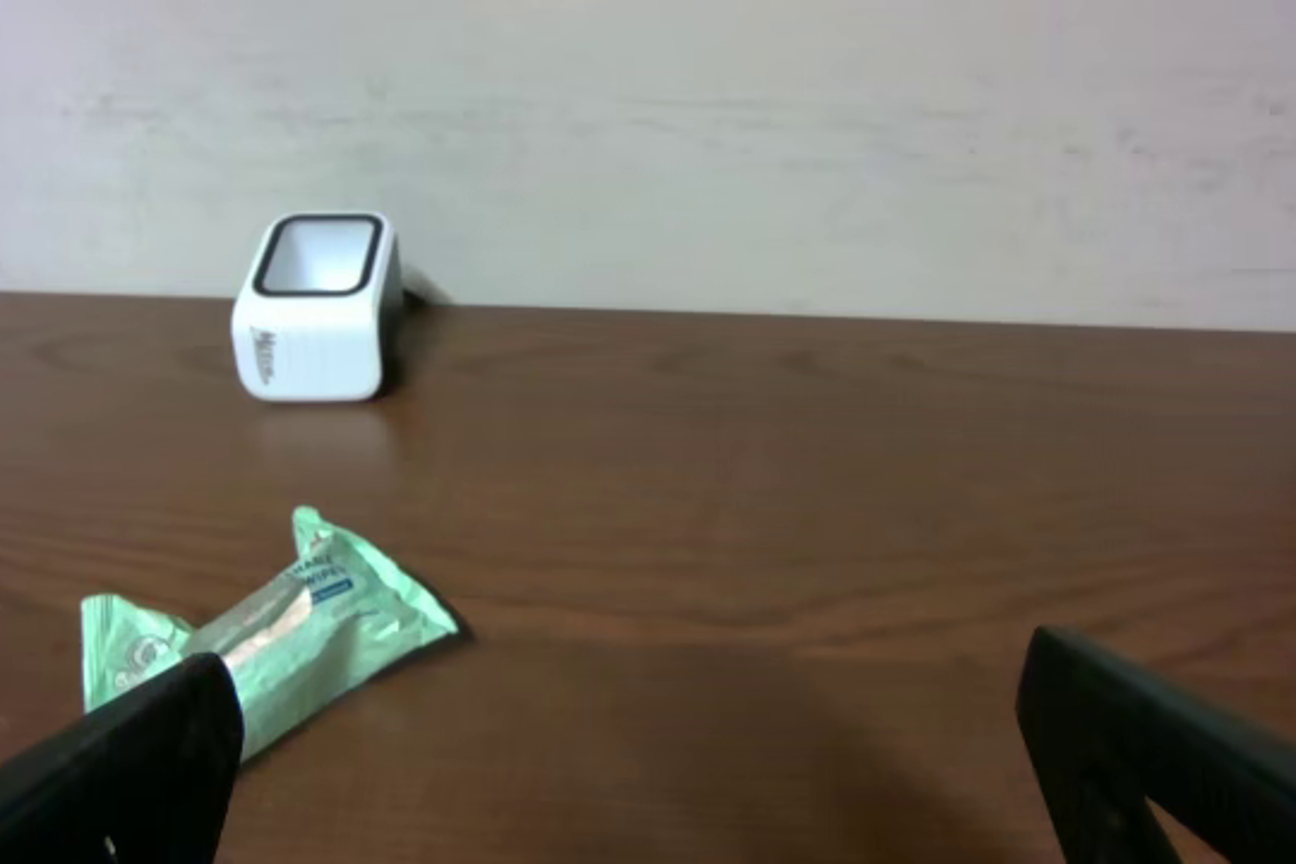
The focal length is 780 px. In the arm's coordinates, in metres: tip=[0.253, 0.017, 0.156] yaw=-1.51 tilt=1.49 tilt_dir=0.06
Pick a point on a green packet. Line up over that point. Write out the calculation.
Green packet: pixel (342, 613)
Going straight down, the gripper lands: below the picture
Offset right in the picture ≈ -0.096 m
Offset up in the picture ≈ 0.141 m
Picture right, in the arm's axes = (cos(yaw), sin(yaw)) = (cos(-1.51), sin(-1.51)) = (0.061, -0.998)
Picture up, in the arm's axes = (-sin(yaw), cos(yaw)) = (0.998, 0.061)
Move = offset right × picture right + offset up × picture up = -0.096 × (0.061, -0.998) + 0.141 × (0.998, 0.061) = (0.135, 0.104) m
Goal = tip + move = (0.253, 0.017) + (0.135, 0.104) = (0.388, 0.121) m
Distance to move = √(0.135² + 0.104²) = 0.170 m
Lined up before the move (within 0.02 m)? 0.170 ≥ 0.02, so no
